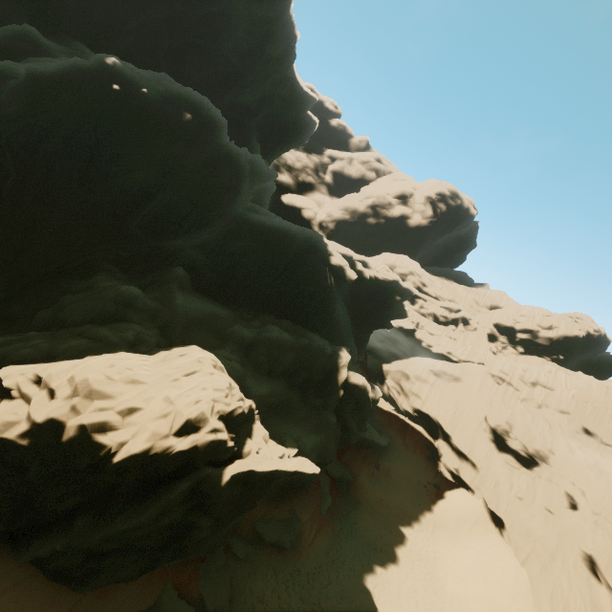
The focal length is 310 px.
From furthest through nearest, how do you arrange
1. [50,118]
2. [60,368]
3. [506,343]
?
[506,343], [50,118], [60,368]

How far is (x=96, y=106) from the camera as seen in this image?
18.2 meters

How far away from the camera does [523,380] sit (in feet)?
139

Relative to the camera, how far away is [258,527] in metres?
20.5

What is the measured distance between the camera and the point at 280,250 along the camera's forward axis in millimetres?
30078

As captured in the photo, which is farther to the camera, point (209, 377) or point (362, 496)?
point (362, 496)

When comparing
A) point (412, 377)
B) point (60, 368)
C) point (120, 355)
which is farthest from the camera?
point (412, 377)

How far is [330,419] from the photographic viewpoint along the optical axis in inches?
925

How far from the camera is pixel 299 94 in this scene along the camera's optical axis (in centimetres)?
5016

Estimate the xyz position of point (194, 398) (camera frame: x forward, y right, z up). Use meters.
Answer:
(13.11, -4.77, -3.95)

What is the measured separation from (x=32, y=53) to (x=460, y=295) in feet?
247

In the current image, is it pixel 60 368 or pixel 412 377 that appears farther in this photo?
pixel 412 377

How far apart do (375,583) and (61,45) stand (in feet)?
164

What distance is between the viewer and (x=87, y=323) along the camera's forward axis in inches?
675

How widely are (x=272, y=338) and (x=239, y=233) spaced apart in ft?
36.4

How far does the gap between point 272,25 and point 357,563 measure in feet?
182

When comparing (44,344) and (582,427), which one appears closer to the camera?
(44,344)

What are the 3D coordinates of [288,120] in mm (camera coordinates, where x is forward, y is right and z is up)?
(52875, -3057, 31973)

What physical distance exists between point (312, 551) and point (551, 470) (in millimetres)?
26166

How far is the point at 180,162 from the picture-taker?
23.4m

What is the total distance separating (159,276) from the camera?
2327cm

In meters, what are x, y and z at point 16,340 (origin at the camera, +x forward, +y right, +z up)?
(14.52, -13.72, -1.66)

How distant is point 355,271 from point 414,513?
26361 millimetres
